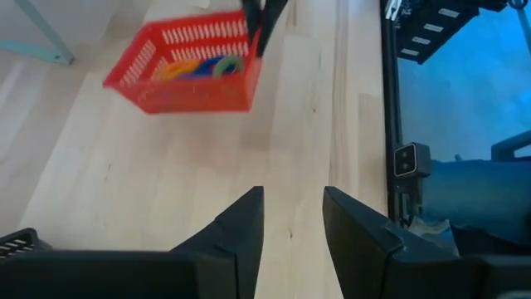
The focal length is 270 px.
For the fingers to line up with the red basket at (205, 36), the hand should shift 3 inches to the left.
For the fingers to line up with the small black basket at (21, 242), the hand should shift 10 inches to the left.
Projected onto the approach axis, the distance from the fingertips to the red basket at (205, 36) comes to 10 inches.
Measured along the approach axis, the fingertips are short of the small black basket at (21, 242) by 5 inches.
